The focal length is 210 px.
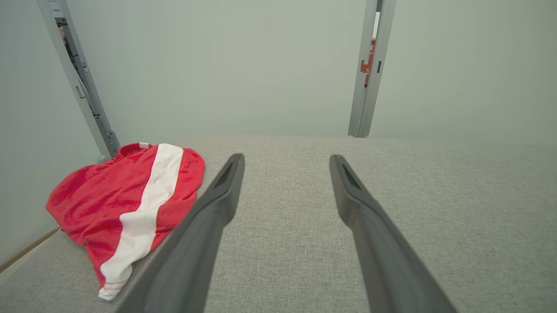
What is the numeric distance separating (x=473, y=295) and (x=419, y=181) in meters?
0.17

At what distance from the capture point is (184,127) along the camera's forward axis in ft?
2.77

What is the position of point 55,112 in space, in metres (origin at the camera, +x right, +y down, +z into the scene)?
(-0.581, -0.096, 0.526)

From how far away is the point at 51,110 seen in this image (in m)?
0.51

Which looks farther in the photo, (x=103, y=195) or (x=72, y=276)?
(x=103, y=195)

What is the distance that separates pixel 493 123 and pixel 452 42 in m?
0.34

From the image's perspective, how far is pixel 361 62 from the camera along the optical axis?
2.200 ft

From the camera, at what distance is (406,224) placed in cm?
25.0

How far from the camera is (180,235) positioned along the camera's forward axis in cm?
6.4

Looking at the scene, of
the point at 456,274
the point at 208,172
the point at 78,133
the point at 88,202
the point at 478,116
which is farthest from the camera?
the point at 478,116

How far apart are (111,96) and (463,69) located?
1247 mm

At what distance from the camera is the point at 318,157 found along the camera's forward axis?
1.277 feet

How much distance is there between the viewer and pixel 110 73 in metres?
0.76

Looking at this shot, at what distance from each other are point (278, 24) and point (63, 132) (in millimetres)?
679

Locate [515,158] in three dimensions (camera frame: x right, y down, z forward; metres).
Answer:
(0.456, 0.019, 0.384)

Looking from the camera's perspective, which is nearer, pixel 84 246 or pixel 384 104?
pixel 84 246

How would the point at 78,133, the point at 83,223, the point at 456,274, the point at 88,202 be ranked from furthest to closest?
the point at 78,133, the point at 88,202, the point at 83,223, the point at 456,274

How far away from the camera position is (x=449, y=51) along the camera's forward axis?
62.2cm

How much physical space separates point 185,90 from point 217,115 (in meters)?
0.14

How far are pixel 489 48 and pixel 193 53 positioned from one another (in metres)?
0.93

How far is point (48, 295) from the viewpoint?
192 mm

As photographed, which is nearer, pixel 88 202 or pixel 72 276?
pixel 72 276

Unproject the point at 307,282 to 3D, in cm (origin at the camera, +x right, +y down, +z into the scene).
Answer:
(2.8, 12.8, 20.0)
